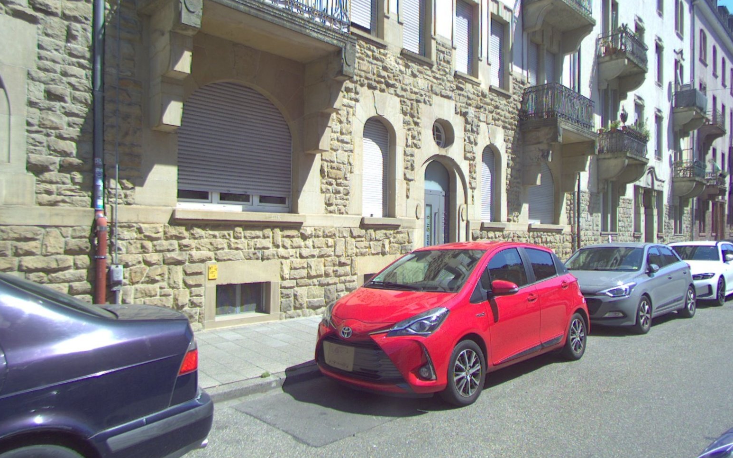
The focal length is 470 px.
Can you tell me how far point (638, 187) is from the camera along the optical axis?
2226 centimetres

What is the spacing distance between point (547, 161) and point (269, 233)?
963 cm

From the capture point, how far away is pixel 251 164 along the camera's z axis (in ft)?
25.5

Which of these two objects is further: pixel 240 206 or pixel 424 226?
pixel 424 226

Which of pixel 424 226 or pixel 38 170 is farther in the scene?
pixel 424 226

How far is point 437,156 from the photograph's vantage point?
11429 mm

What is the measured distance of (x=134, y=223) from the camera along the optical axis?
6189mm

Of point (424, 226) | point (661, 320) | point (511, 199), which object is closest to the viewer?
point (661, 320)

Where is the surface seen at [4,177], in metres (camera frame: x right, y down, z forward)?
(-4.20, -0.58, 5.16)

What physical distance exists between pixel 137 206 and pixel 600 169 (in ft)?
55.6

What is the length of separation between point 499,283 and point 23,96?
5778 mm

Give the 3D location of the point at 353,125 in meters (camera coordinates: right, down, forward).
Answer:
(-0.26, -1.93, 9.15)

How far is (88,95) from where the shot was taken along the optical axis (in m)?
5.76

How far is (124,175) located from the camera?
20.0ft

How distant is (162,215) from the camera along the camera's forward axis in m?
6.45

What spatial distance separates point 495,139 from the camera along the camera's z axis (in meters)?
12.8

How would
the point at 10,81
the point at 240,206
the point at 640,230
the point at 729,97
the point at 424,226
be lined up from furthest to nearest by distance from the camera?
the point at 729,97 → the point at 640,230 → the point at 424,226 → the point at 240,206 → the point at 10,81

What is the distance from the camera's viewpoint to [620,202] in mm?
19878

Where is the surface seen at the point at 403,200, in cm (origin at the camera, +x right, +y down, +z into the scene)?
(78, -60, 1025)

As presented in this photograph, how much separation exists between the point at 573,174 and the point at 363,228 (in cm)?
961

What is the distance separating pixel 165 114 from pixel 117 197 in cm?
124

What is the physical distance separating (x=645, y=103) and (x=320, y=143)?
2009 centimetres

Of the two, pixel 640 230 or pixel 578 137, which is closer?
pixel 578 137
